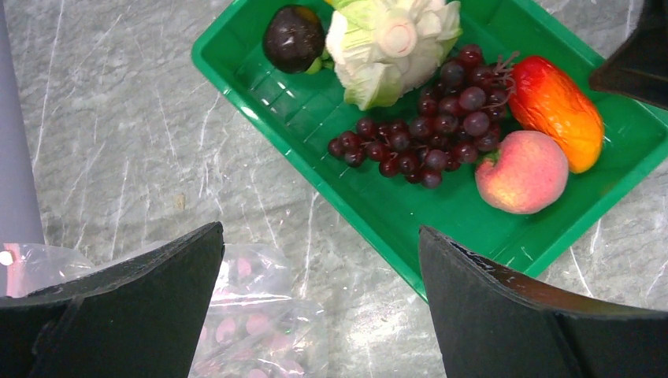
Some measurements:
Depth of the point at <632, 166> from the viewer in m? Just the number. 0.269
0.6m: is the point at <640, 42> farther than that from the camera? No
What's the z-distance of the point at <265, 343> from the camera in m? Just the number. 0.373
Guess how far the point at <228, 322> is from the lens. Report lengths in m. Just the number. 0.380
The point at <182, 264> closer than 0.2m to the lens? Yes
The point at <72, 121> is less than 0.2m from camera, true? No
